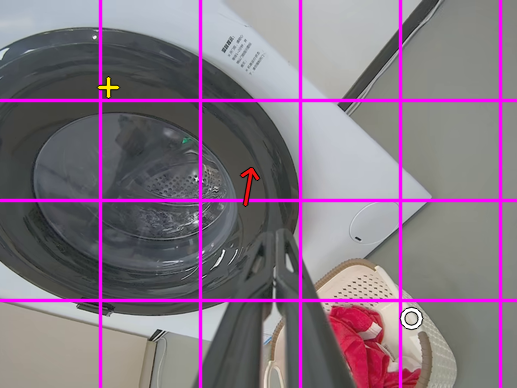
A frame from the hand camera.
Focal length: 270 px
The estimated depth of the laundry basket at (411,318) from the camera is 33 centimeters.
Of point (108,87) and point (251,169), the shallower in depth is point (108,87).
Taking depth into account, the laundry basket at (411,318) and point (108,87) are 47 centimeters apart.
